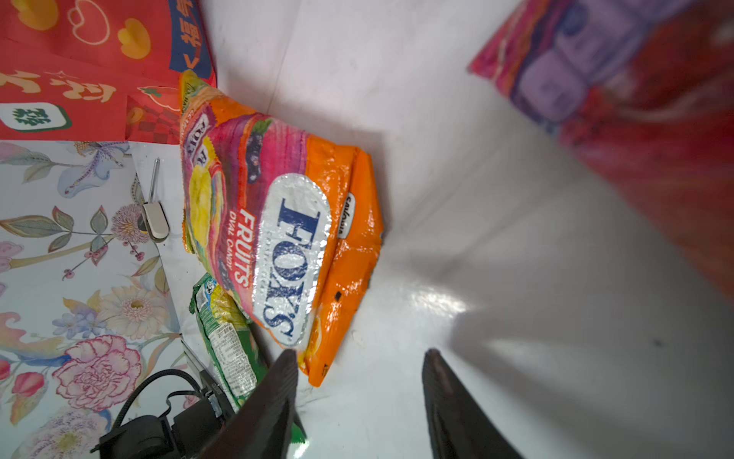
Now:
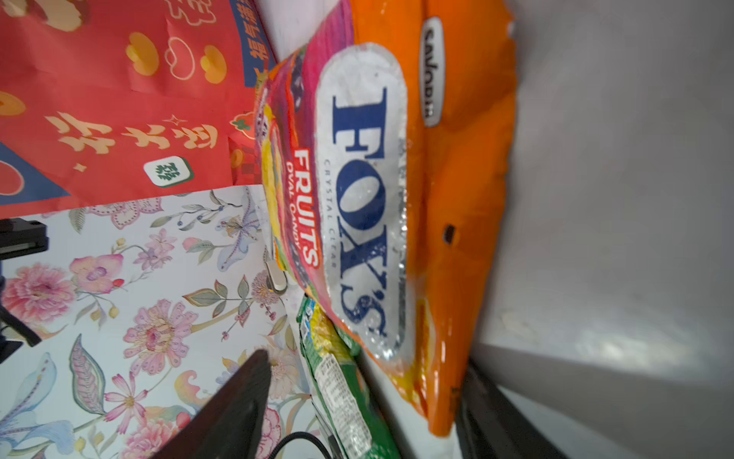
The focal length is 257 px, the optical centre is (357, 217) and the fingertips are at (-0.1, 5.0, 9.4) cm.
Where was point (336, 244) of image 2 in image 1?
[266, 280]
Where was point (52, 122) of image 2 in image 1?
out of view
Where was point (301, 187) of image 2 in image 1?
[242, 236]
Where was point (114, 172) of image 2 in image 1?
out of view
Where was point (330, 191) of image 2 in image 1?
[268, 250]
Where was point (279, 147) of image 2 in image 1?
[223, 192]
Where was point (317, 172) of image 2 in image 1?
[259, 235]
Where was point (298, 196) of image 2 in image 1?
[238, 239]
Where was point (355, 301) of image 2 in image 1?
[274, 315]
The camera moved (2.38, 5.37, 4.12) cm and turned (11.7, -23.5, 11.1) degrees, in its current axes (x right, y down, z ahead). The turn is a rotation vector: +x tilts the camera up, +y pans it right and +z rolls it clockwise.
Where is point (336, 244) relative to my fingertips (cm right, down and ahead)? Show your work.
In image 1: (266, 280)
Lens distortion: small
Corrected for the turn = (266, 280) rotated by (-11.7, 23.5, -11.1) degrees = (391, 342)
Parallax in y = 342 − 244 = 98 px
Pixels from centre = 342 − 217 = 125 px
Depth = (focal length × move down − pixels from centre × move ahead) ÷ parallax = (257 × 5.37 − 125 × 4.12) ÷ 98 = (1380.09 − 515) ÷ 98 = 865.09 ÷ 98 = 8.8 cm
Right of the camera = (x − centre x) × depth ÷ focal length = (336 − 357) × 8.8 ÷ 257 = -0.7 cm
Down from the camera = (y − centre y) × depth ÷ focal length = (244 − 217) × 8.8 ÷ 257 = 0.9 cm
From the fingertips = (right, down, depth) − fingertips = (-0.7, 0.9, 8.8) − (-0.1, 5.0, 9.4) = (-0.6, -4.1, -0.6) cm
Would closing now pinch that exact spot? no
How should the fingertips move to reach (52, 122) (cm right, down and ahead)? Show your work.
In image 1: out of view, so can't triangulate
Estimated depth ≈ 16.7 cm
Right of the camera ≈ -19.8 cm
Down from the camera ≈ -5.8 cm
From the fingertips = (right, down, depth) − fingertips = (-19.8, -5.8, 16.7) − (-0.1, 5.0, 9.4) = (-19.7, -10.8, 7.3) cm
Would closing now pinch that exact spot? no
